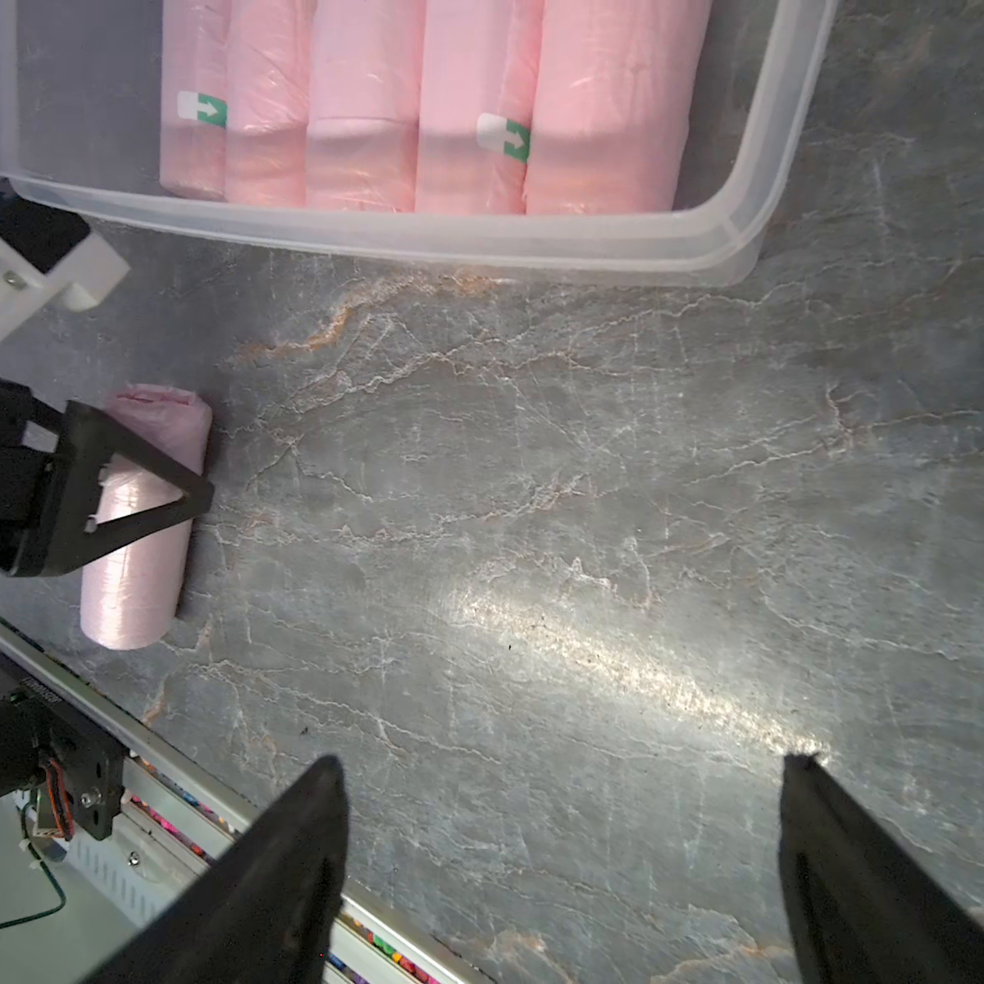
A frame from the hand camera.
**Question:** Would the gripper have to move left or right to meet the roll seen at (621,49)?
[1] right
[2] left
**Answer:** 1

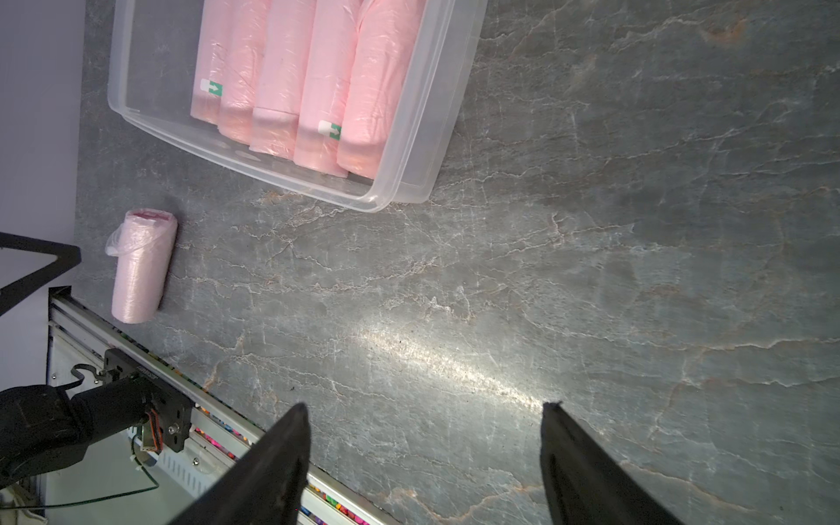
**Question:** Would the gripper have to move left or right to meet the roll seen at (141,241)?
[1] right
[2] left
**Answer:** 2

